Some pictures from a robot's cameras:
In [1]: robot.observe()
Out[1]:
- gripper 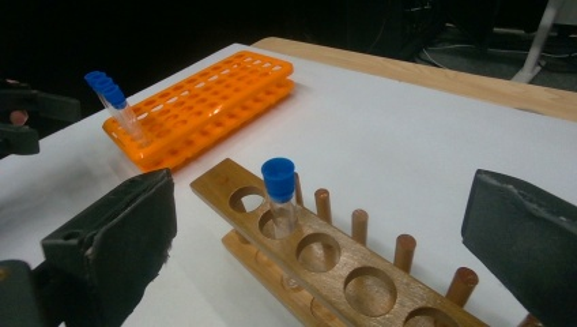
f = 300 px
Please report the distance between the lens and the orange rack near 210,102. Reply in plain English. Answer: Around 37.5 centimetres.
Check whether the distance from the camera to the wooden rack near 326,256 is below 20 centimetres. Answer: yep
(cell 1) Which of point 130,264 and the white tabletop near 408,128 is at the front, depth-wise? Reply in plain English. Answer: Pretty sure it's point 130,264.
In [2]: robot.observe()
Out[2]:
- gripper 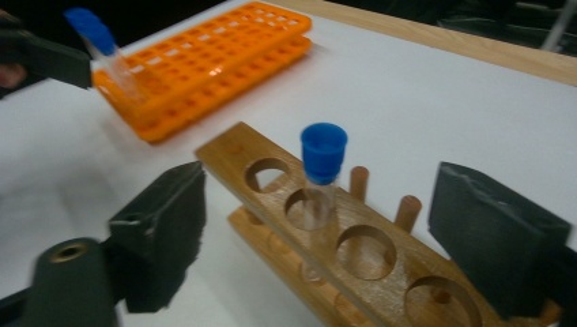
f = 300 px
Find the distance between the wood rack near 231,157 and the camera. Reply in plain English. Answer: 15.9 centimetres from the camera.
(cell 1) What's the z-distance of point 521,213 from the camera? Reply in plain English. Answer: 6.7 centimetres, roughly.
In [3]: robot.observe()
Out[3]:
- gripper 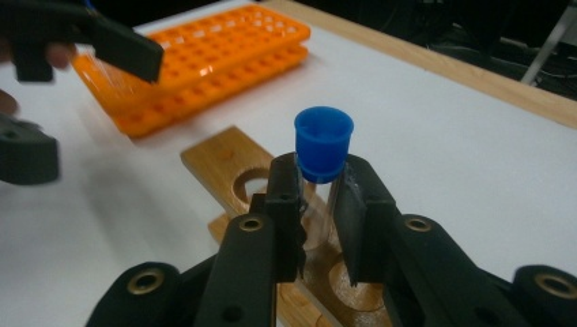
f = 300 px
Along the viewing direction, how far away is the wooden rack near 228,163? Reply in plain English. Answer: Approximately 14.8 centimetres.
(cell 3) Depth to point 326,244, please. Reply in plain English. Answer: Roughly 9.6 centimetres.
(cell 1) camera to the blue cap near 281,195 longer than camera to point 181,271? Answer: nope
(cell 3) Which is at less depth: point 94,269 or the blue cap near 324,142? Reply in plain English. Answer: It looks like the blue cap near 324,142 is nearer.
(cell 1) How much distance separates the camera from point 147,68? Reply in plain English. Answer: The depth is 100.7 centimetres.
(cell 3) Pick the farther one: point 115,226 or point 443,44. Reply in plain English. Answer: Point 443,44 is the farther one.
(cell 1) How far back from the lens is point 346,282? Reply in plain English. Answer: It's roughly 14.0 centimetres from the lens.
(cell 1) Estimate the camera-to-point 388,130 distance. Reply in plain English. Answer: It's 34.5 centimetres away.
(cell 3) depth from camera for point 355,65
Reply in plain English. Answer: It's 38.3 centimetres away.
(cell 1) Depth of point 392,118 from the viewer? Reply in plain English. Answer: Roughly 35.9 centimetres from the viewpoint.
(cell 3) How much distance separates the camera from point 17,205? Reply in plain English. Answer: Approximately 23.9 centimetres.
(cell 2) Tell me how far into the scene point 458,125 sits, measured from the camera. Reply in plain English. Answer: The camera is 27.2 centimetres from point 458,125.
